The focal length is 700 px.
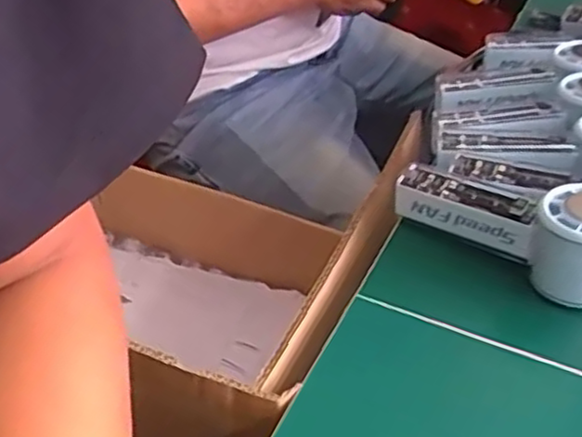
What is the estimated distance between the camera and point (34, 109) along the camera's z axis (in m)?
0.239

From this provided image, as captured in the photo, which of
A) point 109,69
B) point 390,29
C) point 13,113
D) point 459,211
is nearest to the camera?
point 13,113

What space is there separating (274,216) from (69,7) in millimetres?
554

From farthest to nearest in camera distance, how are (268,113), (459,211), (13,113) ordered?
(268,113) > (459,211) > (13,113)

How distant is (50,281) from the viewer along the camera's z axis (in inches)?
11.07

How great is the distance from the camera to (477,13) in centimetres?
153.8

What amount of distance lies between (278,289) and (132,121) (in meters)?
0.574

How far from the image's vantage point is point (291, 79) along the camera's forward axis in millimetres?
960

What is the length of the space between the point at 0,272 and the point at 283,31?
736 mm

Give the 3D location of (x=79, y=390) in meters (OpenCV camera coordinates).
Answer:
(-0.080, 0.065, 0.262)

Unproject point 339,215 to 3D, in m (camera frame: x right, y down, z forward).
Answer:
(0.058, -0.004, 0.845)

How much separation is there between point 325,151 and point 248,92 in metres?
0.127

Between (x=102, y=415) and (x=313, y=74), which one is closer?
(x=102, y=415)

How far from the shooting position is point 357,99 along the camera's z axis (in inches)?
41.91

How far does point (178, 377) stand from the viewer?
396mm

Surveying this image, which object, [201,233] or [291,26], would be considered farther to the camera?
[291,26]

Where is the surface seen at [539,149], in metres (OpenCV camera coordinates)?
(0.180, -0.050, 0.512)

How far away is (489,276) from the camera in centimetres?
46.5

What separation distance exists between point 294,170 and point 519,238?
44.6cm

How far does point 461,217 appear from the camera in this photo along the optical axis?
1.543ft

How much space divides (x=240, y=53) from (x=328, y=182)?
0.723 feet

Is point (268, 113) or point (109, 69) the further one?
point (268, 113)

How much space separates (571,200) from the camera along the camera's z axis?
439mm
